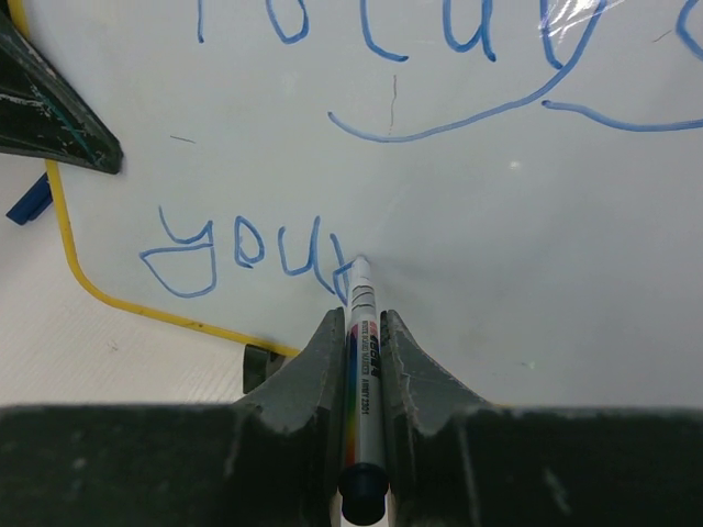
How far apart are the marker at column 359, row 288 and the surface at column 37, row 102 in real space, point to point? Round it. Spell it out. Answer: sixteen centimetres
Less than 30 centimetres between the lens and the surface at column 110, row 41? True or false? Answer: true
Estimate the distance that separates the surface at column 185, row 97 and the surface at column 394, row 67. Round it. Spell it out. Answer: nine centimetres
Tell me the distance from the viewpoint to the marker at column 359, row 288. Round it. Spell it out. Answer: seventeen centimetres
